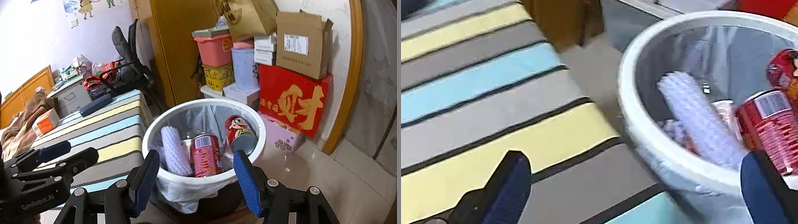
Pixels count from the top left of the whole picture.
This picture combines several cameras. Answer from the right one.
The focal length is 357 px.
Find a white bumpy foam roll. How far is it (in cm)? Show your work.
Location: (701, 118)
Edges: (686, 134), (717, 111)
Size in pixels = sqrt((717 - 686)**2 + (134 - 111)**2) = 39 px
True size ~ 3.0 cm
Depth = focal length * true size / size in pixels = 357 * 3.0 / 39 = 27.5 cm
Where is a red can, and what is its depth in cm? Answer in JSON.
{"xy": [776, 130], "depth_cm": 26.6}
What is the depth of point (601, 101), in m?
1.019
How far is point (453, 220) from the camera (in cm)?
7.3
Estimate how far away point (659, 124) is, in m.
0.296
